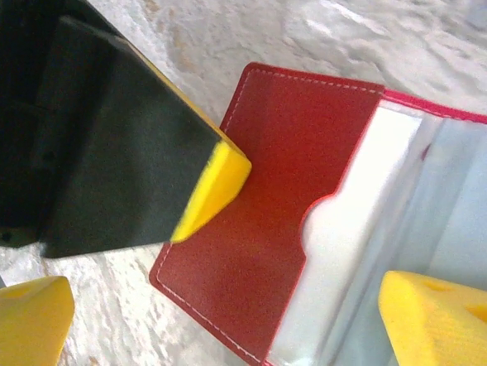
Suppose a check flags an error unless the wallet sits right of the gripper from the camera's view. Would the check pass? yes
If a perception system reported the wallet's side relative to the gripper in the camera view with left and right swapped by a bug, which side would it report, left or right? left
